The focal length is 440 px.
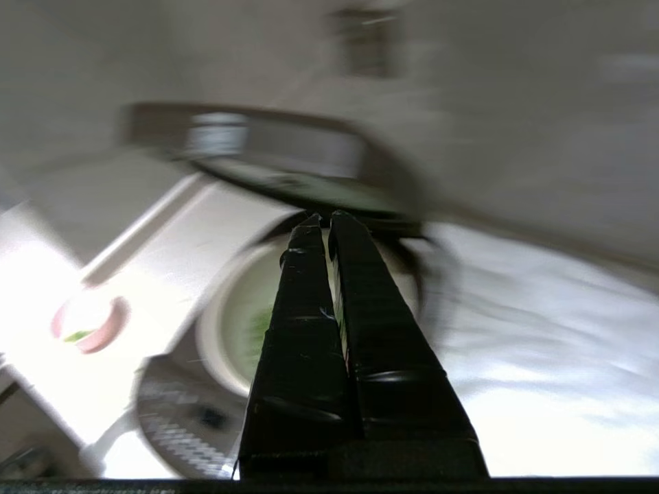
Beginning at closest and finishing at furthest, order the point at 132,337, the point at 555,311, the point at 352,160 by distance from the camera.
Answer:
the point at 352,160, the point at 555,311, the point at 132,337

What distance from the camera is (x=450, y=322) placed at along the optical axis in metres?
0.630

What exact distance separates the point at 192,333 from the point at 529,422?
402 mm

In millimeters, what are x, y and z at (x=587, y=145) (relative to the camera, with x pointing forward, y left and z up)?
(540, -298, 118)

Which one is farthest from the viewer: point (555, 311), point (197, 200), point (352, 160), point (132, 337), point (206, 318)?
point (197, 200)

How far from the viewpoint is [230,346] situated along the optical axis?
1.777 ft

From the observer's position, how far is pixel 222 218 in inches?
35.02

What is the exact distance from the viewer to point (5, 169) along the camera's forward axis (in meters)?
0.650

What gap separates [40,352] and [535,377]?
77.7 centimetres

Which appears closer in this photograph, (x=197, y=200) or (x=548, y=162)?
(x=548, y=162)

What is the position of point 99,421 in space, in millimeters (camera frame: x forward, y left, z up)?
(632, 342, -260)

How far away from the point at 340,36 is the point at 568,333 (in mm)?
488

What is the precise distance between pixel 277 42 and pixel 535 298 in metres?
0.525

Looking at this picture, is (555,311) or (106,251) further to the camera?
(106,251)

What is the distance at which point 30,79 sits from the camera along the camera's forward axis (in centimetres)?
64.4

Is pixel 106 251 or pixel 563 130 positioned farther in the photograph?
pixel 106 251

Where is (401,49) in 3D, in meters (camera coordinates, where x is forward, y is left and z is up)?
(0.580, -0.091, 0.252)

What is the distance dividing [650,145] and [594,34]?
13.7 cm

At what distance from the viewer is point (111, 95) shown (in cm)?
75.7

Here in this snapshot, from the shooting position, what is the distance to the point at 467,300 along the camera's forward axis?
646mm

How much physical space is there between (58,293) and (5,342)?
0.121 meters

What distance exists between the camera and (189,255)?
0.835 m

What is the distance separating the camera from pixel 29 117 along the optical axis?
2.158 feet
